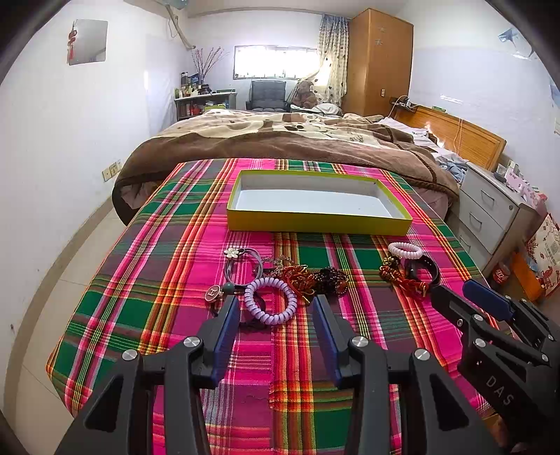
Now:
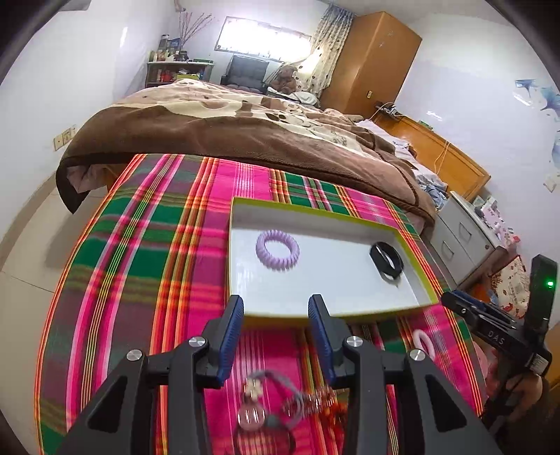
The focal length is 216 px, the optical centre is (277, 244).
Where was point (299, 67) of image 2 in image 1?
[315, 81]
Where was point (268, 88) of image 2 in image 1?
[291, 106]
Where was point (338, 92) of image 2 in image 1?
[354, 96]
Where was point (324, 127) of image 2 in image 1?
[341, 130]
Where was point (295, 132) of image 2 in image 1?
[311, 137]
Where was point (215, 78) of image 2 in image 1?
[240, 104]
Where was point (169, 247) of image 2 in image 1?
[201, 201]
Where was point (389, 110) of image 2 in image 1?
[404, 103]
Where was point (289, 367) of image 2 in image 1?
[266, 250]
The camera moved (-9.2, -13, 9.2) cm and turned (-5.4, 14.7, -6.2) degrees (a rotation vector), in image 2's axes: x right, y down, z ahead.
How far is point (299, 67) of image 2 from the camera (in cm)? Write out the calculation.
In image 1: (315, 81)
Lens distortion: too large to triangulate
Depth by eye ≈ 205.0 cm
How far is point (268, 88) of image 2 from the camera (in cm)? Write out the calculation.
In image 1: (291, 106)
Lens distortion: too large to triangulate
Depth by eye ≈ 202.0 cm
